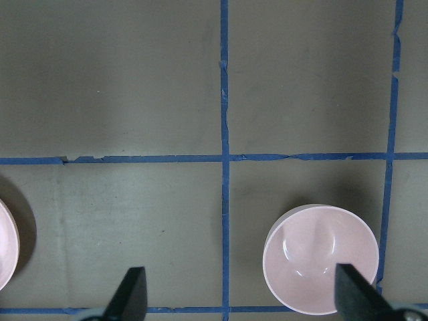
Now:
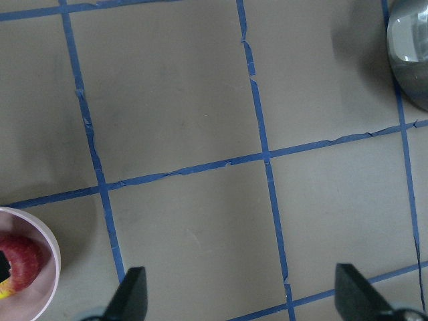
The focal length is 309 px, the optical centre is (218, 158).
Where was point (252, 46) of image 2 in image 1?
[402, 41]
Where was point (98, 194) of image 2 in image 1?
[220, 162]
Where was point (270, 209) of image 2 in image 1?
[380, 211]
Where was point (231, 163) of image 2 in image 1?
[352, 158]
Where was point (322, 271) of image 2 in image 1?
[418, 283]
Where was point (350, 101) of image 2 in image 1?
out of view
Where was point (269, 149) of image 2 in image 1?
[395, 150]
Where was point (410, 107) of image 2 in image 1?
out of view
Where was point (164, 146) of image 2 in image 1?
[290, 128]
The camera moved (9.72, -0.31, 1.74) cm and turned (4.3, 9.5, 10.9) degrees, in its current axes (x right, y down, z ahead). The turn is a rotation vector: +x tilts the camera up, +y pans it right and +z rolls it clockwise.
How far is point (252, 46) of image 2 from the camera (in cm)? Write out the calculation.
Match in image 1: (402, 41)
Lens distortion: small
Without the rotation = (402, 41) rotated by (-4.3, -9.5, -10.9) degrees = (315, 49)
Parallax in x = 315 − 252 = 63 px
Pixels from centre = 315 − 218 = 97 px
Depth = (focal length × move right − pixels from centre × move ahead) / parallax = (309 × 9.72 − 97 × 1.74) / 63 = (3003.48 − 168.78) / 63 = 2834.7 / 63 = 45.0 cm
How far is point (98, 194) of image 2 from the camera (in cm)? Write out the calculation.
Match in image 1: (220, 162)
Lens distortion: small
Without the rotation = (220, 162) rotated by (-4.3, -9.5, -10.9) degrees = (172, 190)
Parallax in x = 172 − 98 = 74 px
Pixels from centre = 172 − 218 = -46 px
Depth = (focal length × move right − pixels from centre × move ahead) / parallax = (309 × 9.72 − (-46) × 1.74) / 74 = (3003.48 − (-80.04)) / 74 = 3083.52 / 74 = 41.7 cm
